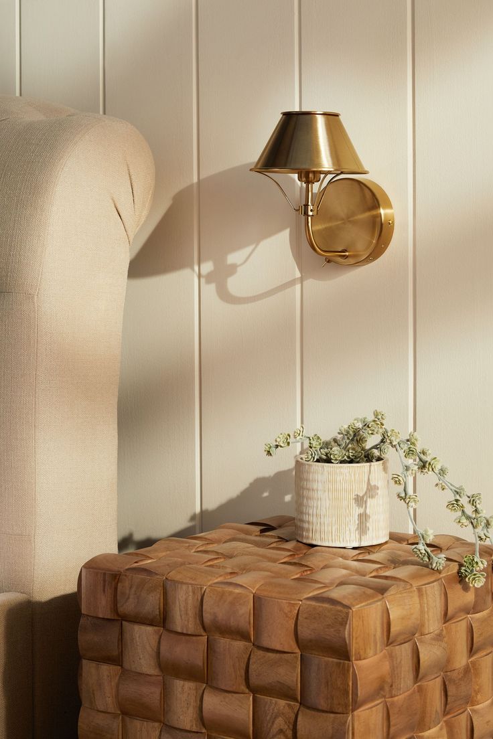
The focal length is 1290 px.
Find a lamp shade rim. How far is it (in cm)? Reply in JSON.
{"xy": [306, 170], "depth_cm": 179.0}
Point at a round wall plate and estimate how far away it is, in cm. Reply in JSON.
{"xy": [354, 220], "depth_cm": 189.1}
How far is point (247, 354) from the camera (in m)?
2.016
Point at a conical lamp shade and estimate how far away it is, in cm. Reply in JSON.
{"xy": [309, 146], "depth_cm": 179.4}
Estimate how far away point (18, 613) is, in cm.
178.1
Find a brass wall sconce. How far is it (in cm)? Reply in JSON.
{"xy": [347, 197], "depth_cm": 189.6}
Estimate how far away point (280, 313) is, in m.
1.984
